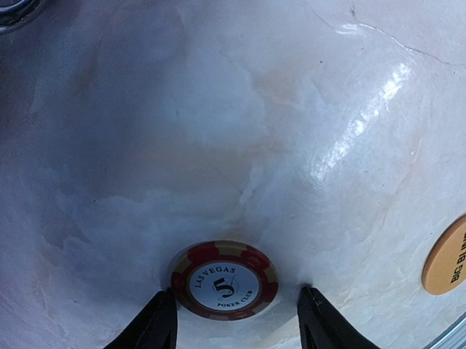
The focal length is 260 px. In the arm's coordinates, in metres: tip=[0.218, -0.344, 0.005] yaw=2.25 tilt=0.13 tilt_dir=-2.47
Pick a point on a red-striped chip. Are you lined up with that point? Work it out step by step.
Red-striped chip: at (223, 280)
Spot straight below the gripper: (237, 302)
Error right in the picture: about -0.004 m
Error up in the picture: about 0.014 m
Picture right, in the arm's axes = (cos(yaw), sin(yaw)) = (cos(2.25), sin(2.25)) = (-0.628, 0.778)
Picture up, in the arm's axes = (-sin(yaw), cos(yaw)) = (-0.778, -0.628)
Move = error right * picture right + error up * picture up = -0.004 * (-0.628, 0.778) + 0.014 * (-0.778, -0.628) = (-0.008, -0.012) m
Target = tip + move = (0.218, -0.344) + (-0.008, -0.012) = (0.210, -0.356) m
Distance to move = sqrt((-0.008)^2 + (-0.012)^2) = 0.014 m
Lined up (within 0.02 m)? 0.014 < 0.02, so yes
